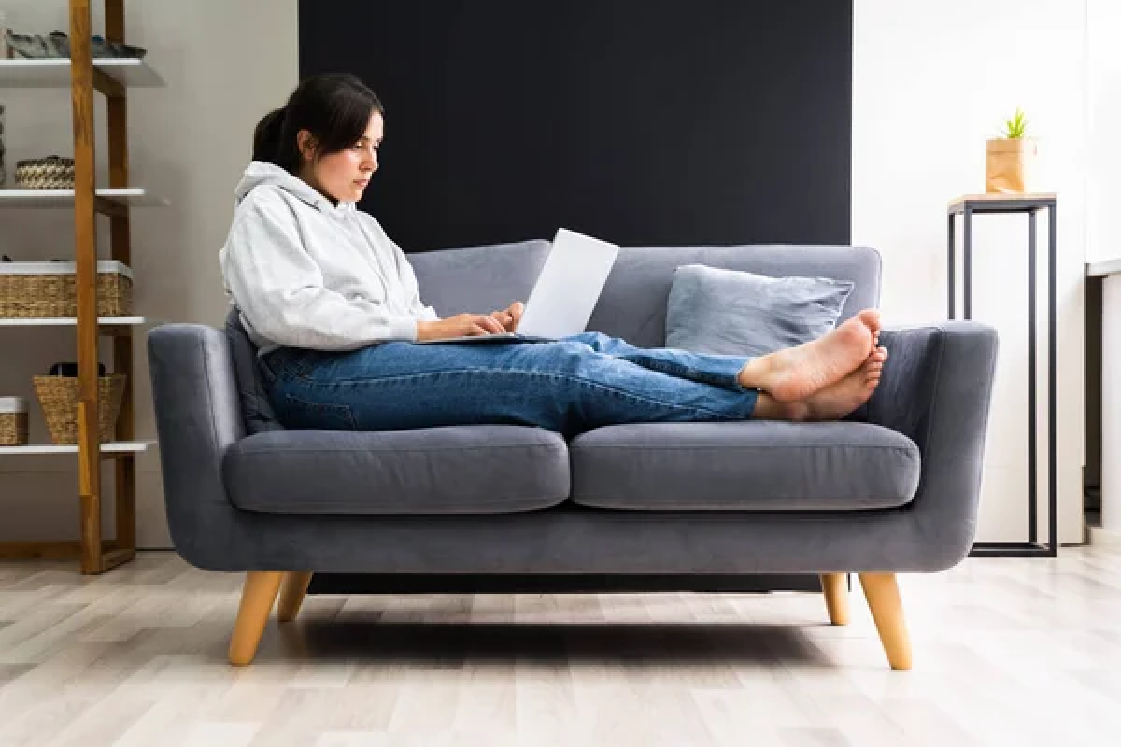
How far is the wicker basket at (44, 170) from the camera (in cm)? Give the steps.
Opposite edges: (14, 172), (74, 172)
True span ≈ 17.6 cm
Apparent span = 74 − 14 = 60 px
Focal length ≈ 1320 px
Distance = focal length × true span / apparent span = 1320 × 17.6 / 60 = 387.2 cm
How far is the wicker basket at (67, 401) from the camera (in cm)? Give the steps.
Opposite edges: (32, 382), (125, 382)
True span ≈ 27.1 cm
Apparent span = 125 − 32 = 93 px
Distance = focal length × true span / apparent span = 1320 × 27.1 / 93 = 384.6 cm
